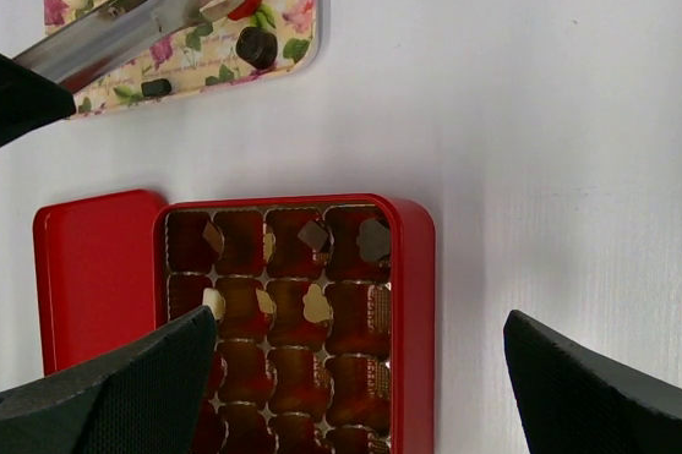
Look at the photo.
Input: Starting at the brown insert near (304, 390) in the picture, which horizontal direction leads toward the red lid, right or left?
Output: left
Input: After a horizontal flip of this photo, the red lid would be on which side of the gripper: right or left?
Output: right
Input: What sign is the flowered tray near (197, 60)'s horizontal offset from centre if leftward counts as positive, positive or negative?
Output: positive
